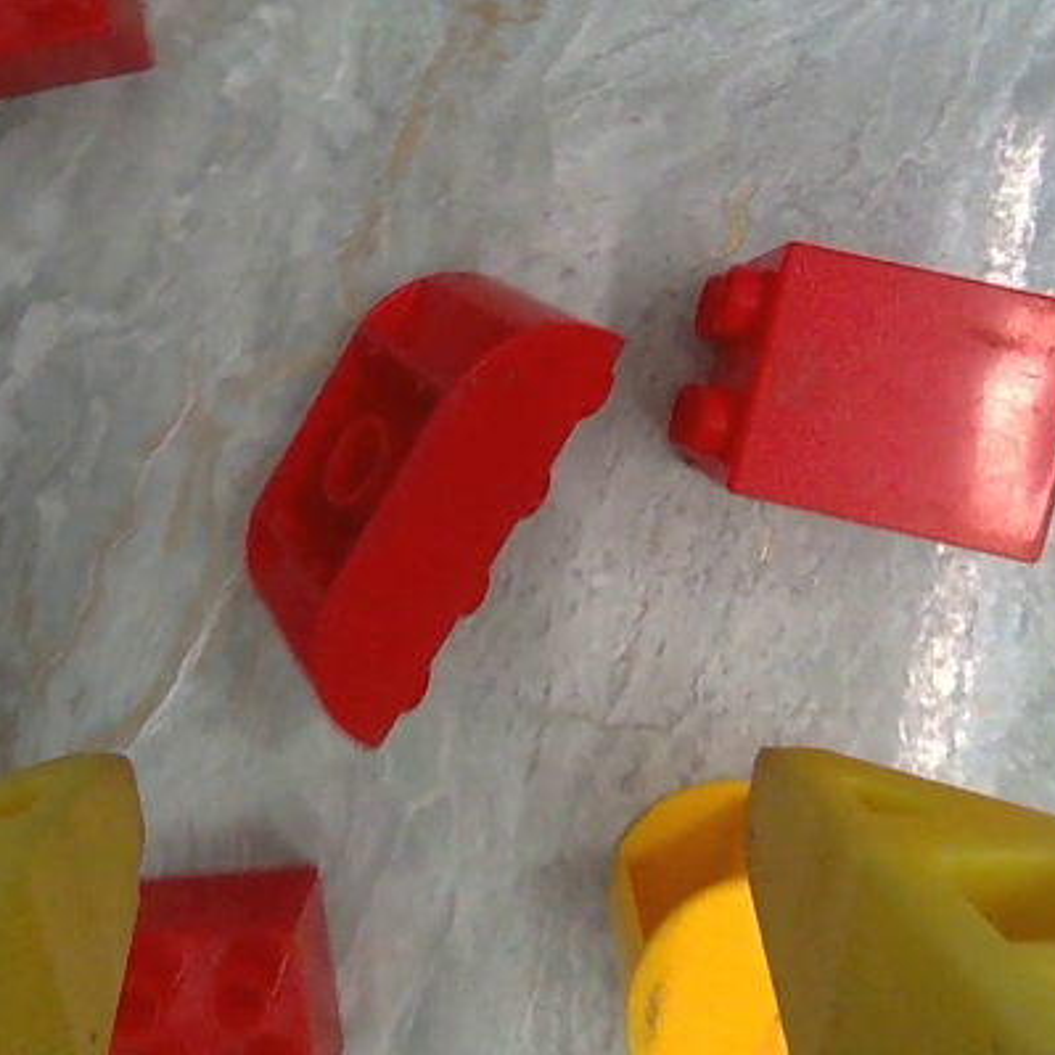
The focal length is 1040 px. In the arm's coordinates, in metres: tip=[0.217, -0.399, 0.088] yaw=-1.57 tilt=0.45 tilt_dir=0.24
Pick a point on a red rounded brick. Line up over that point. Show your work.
Red rounded brick: at (427, 487)
Where the gripper would land: (492, 640)
Gap right in the picture ~ -0.005 m
Gap up in the picture ~ 0.026 m
Picture right, in the arm's axes = (cos(yaw), sin(yaw)) = (cos(-1.57), sin(-1.57)) = (0.001, -1.000)
Picture up, in the arm's axes = (-sin(yaw), cos(yaw)) = (1.000, 0.001)
Move = gap right * picture right + gap up * picture up = -0.005 * (0.001, -1.000) + 0.026 * (1.000, 0.001) = (0.026, 0.005) m
Target = tip + move = (0.217, -0.399) + (0.026, 0.005) = (0.243, -0.394) m
Distance to move = sqrt(0.026**2 + 0.005**2) = 0.026 m
Lined up before moving (within 0.02 m)? 0.026 >= 0.02, so no
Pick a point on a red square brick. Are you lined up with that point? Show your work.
Red square brick: at (902, 395)
Where the gripper would land: (492, 640)
Gap right in the picture ~ 0.052 m
Gap up in the picture ~ 0.037 m
Picture right, in the arm's axes = (cos(yaw), sin(yaw)) = (cos(-1.57), sin(-1.57)) = (0.001, -1.000)
Picture up, in the arm's axes = (-sin(yaw), cos(yaw)) = (1.000, 0.001)
Move = gap right * picture right + gap up * picture up = 0.052 * (0.001, -1.000) + 0.037 * (1.000, 0.001) = (0.037, -0.052) m
Target = tip + move = (0.217, -0.399) + (0.037, -0.052) = (0.254, -0.451) m
Distance to move = sqrt(0.037**2 + (-0.052)**2) = 0.064 m
Lined up (within 0.02 m)? 0.064 >= 0.02, so no
